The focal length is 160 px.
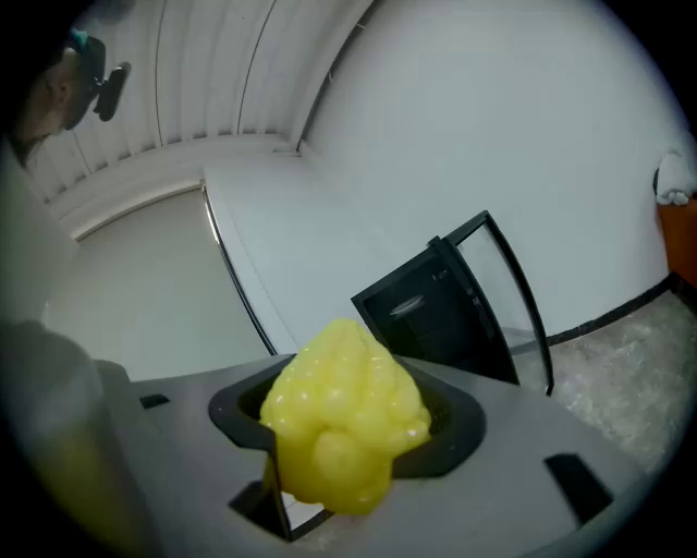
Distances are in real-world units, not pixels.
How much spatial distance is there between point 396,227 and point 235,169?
146.1cm

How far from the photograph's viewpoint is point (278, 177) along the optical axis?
50.51 inches

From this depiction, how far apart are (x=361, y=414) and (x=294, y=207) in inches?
54.34

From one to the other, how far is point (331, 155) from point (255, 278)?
1.30m

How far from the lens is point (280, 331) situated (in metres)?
0.82

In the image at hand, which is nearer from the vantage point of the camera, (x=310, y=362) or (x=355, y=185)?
(x=310, y=362)

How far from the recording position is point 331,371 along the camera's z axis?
2.95 inches

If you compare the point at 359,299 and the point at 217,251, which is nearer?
the point at 359,299

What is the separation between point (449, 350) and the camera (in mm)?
761

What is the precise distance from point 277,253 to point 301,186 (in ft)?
2.47

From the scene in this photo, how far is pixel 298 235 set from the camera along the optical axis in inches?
44.34

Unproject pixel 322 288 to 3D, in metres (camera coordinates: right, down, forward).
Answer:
(-0.174, 0.074, 1.046)

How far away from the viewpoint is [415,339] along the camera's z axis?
0.84 meters

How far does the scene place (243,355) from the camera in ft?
2.78

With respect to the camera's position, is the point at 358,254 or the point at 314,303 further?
the point at 358,254

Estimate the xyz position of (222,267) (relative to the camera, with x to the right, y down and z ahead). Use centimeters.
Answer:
(-89.3, -6.5, 98.8)

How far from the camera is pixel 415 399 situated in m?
0.07
